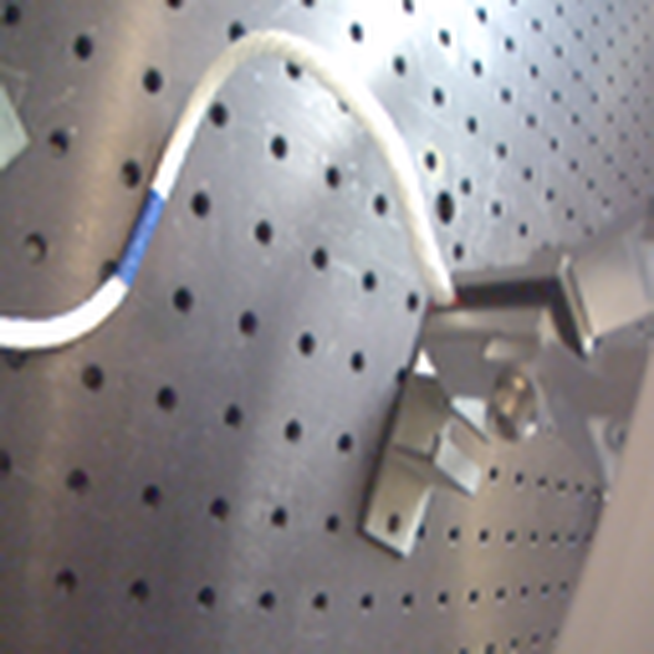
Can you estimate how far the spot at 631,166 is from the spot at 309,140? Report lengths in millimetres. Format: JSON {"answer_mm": 293}
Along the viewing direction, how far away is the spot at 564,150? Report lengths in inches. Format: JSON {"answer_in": 11.8}
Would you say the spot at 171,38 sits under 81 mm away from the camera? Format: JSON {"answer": false}
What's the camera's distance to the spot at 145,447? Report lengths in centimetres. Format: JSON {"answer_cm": 16.1}
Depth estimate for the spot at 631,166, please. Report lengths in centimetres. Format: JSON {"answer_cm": 36.1}
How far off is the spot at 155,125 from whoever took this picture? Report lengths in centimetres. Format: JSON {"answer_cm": 16.0}
